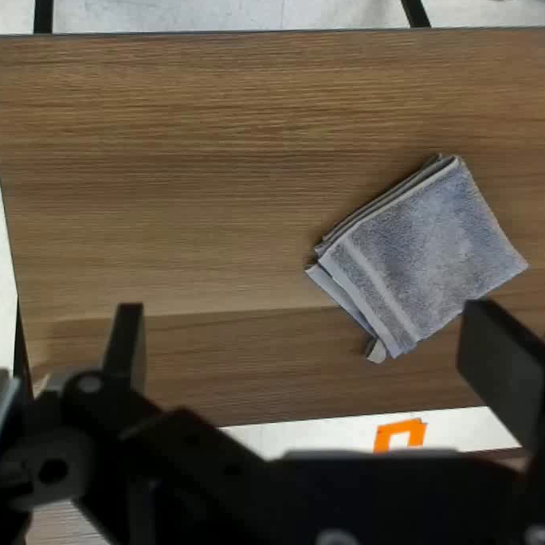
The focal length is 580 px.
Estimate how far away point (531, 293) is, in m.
0.704
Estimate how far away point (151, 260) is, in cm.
61.1
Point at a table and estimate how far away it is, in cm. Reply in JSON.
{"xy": [190, 170], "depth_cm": 56.9}
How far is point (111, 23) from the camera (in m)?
1.143
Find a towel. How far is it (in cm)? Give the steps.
Pixel: (425, 258)
Endpoints: (343, 309), (488, 206)
Apparent span = sqrt((488 - 343)^2 + (309 - 206)^2) = 178 px
Real span ≈ 18.6 cm
Distance = focal length * real span / apparent span = 580 * 18.6 / 178 = 60.6 cm
